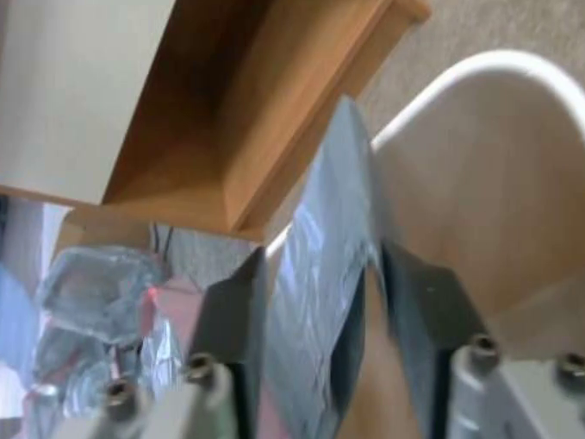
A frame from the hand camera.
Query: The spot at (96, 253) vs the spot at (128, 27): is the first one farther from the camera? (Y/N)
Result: Y
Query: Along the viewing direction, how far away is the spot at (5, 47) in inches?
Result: 15.8in
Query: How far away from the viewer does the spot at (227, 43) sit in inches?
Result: 30.9in
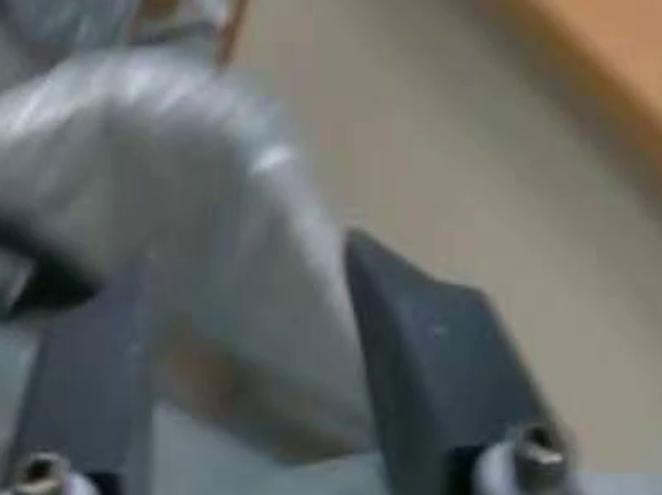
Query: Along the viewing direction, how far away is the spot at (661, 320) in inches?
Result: 14.9in
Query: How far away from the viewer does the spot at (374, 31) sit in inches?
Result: 18.0in
